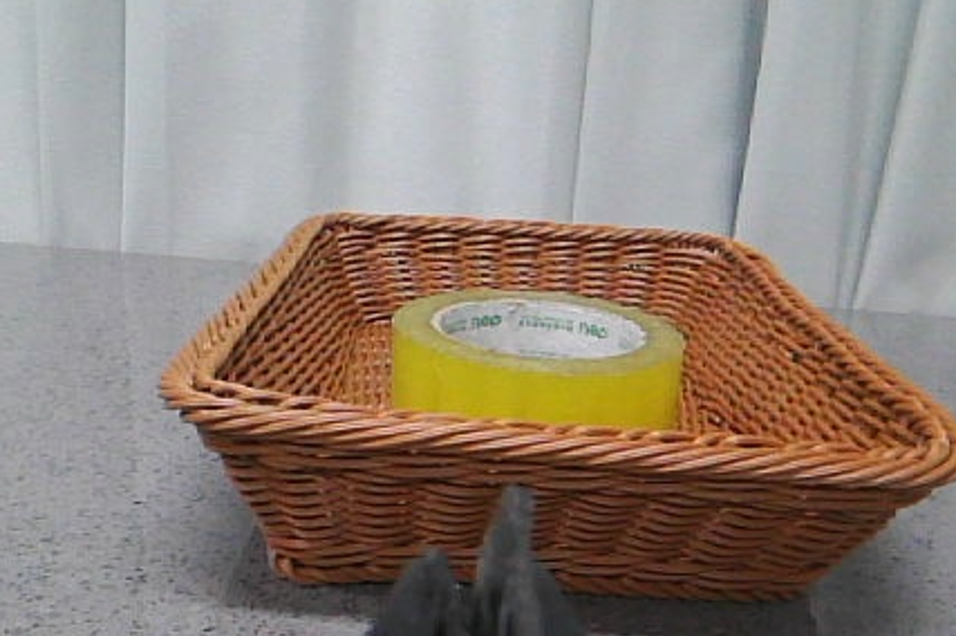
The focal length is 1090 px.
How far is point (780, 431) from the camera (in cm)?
42.8
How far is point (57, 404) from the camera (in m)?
0.491
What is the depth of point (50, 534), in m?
0.370
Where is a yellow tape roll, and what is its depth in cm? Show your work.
Position in the image: (446, 372)
Edges: (392, 343), (680, 369)
Size in the image = √((680 - 392)² + (369 - 343)²) = 289 px
Physical size ≈ 10.4 cm
Distance from the camera = focal length · physical size / size in the image = 1090 · 10.4 / 289 = 39.2 cm
